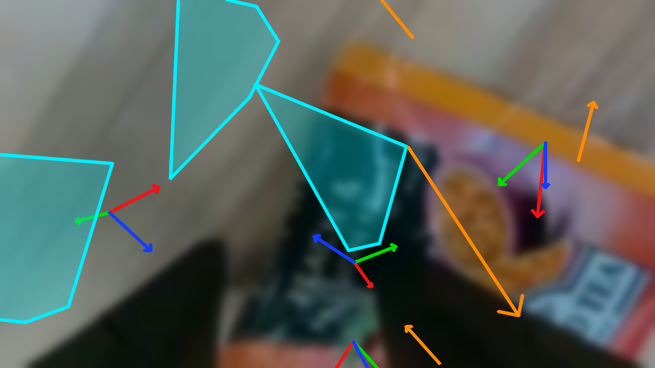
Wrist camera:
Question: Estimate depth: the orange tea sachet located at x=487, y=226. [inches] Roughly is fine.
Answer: 4 inches

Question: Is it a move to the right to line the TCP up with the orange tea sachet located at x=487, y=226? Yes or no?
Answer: yes

